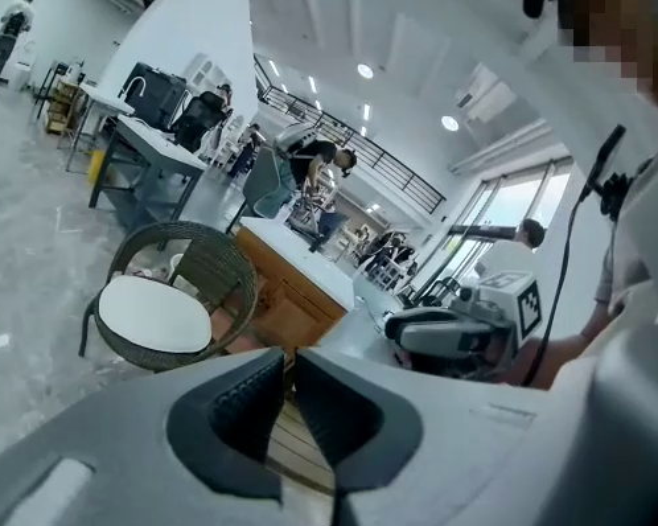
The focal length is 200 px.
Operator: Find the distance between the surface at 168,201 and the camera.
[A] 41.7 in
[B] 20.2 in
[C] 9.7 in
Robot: [A] 41.7 in
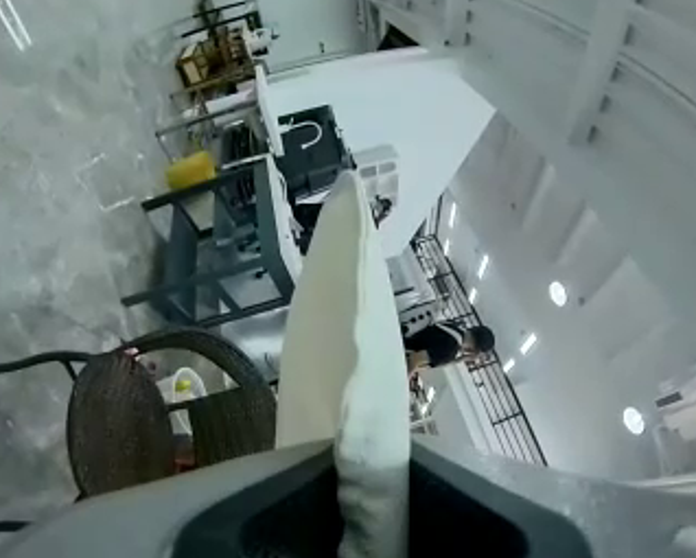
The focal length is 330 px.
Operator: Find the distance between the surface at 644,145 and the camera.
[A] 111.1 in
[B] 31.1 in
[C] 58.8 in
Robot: [C] 58.8 in
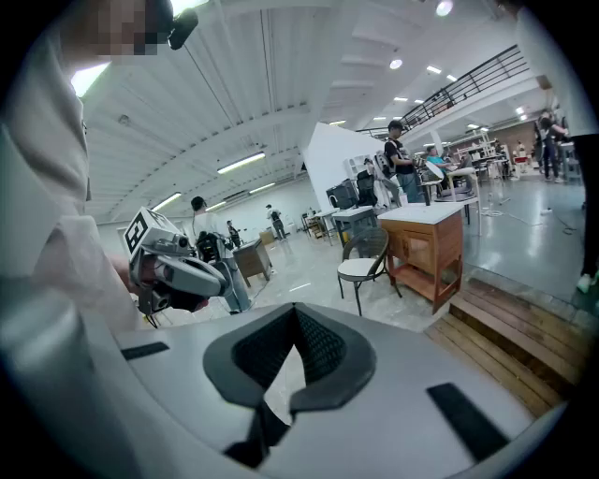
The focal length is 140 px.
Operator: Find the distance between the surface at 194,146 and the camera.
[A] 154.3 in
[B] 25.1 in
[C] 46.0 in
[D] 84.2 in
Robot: [D] 84.2 in
